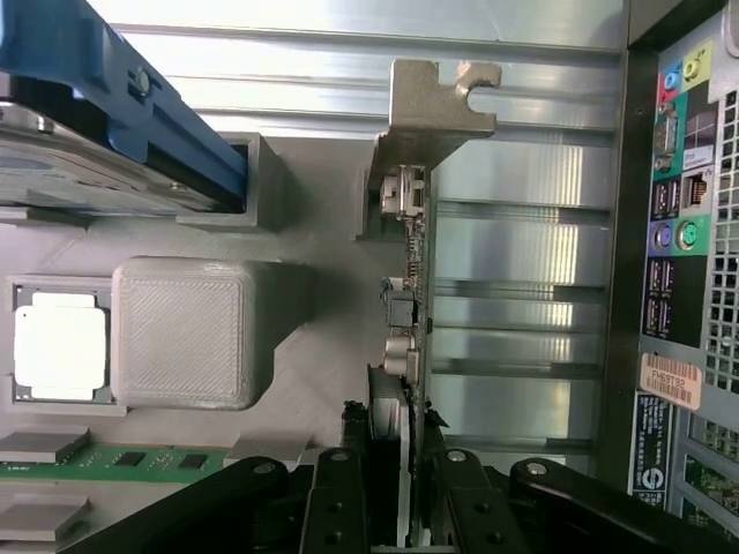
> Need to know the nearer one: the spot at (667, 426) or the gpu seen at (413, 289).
the gpu seen at (413, 289)
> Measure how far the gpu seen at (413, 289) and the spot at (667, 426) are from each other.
about 6.3 in
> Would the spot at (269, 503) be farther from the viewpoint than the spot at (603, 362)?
no
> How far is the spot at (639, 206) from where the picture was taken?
about 8.3 in
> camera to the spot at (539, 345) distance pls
about 9.1 in
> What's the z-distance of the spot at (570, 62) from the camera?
about 8.9 in
